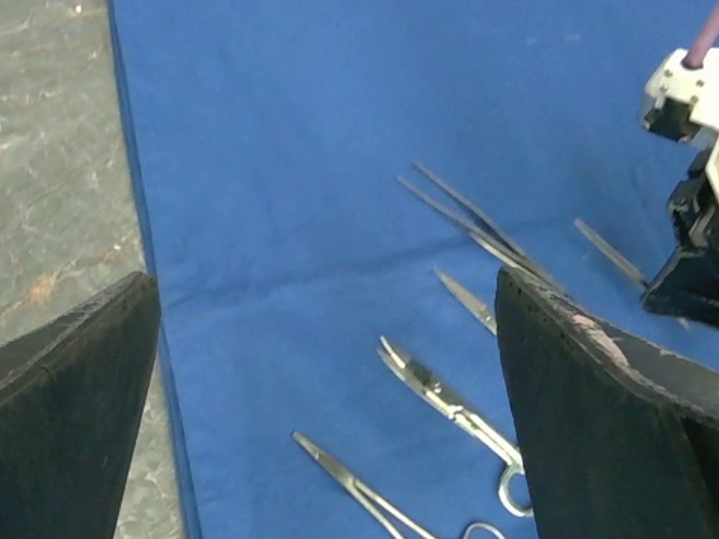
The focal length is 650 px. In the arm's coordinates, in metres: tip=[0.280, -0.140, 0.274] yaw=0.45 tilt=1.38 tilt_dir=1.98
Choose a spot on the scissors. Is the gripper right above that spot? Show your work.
Scissors: pixel (364, 495)
Going straight down, the gripper lands at: (245, 445)
Gap right in the image: about 0.069 m
Gap up in the image: about -0.025 m
Image right, in the arm's axes = (cos(yaw), sin(yaw)) = (cos(0.45), sin(0.45)) = (0.900, 0.435)
Image up, in the arm's axes = (-sin(yaw), cos(yaw)) = (-0.435, 0.900)
Move = gap right * image right + gap up * image up = 0.069 * (0.900, 0.435) + (-0.025) * (-0.435, 0.900) = (0.073, 0.008) m
New position = tip + move = (0.280, -0.140) + (0.073, 0.008) = (0.353, -0.132) m
Distance to move = sqrt(0.073^2 + 0.008^2) = 0.073 m
Lined up (within 0.02 m)? 0.073 >= 0.02, so no
